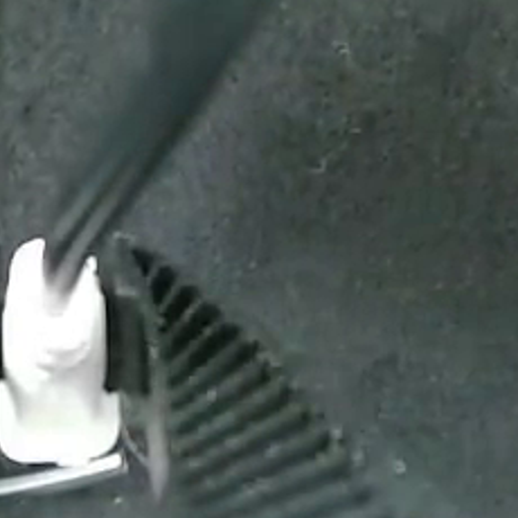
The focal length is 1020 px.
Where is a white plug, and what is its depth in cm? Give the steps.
Position in the image: (57, 415)
Edge pixels: (3, 349), (106, 355)
Apparent size = sqrt((106 - 3)^2 + (355 - 349)^2) = 103 px
Physical size: about 1.2 cm
Depth = focal length * physical size / apparent size = 1020 * 1.2 / 103 = 11.9 cm
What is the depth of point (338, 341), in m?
0.172
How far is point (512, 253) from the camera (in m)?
0.170
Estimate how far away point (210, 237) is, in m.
0.175
